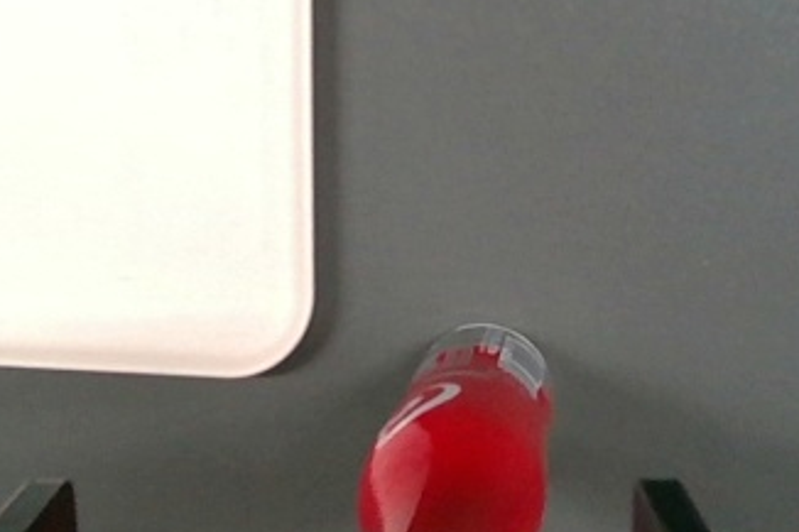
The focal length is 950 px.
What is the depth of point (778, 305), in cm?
34.7
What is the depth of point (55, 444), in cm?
39.0
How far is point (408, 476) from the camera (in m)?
0.239
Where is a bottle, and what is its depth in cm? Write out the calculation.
Location: (454, 469)
Edges: (359, 508), (537, 531)
Size in the image = sqrt((537 - 359)**2 + (531 - 508)**2) = 179 px
Physical size ~ 4.7 cm
Distance from the camera = focal length * physical size / size in the image = 950 * 4.7 / 179 = 24.9 cm
